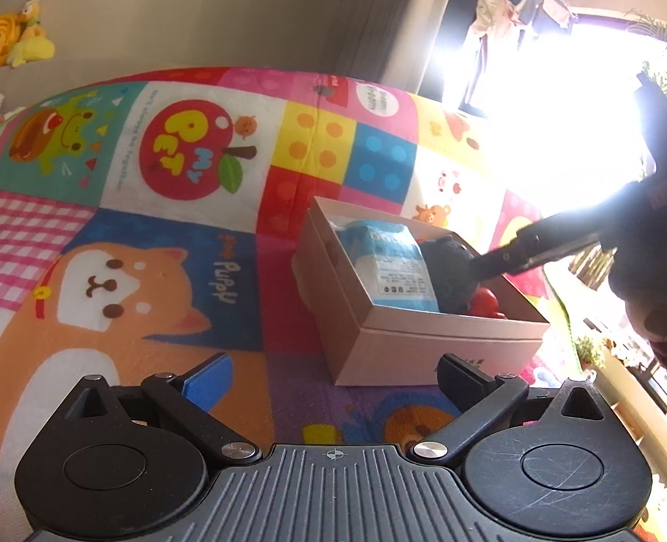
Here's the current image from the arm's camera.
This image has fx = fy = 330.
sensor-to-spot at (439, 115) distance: 49 cm.
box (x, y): (420, 347)
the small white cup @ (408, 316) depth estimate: Not found.
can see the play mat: Yes.
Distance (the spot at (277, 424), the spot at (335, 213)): 24 cm.
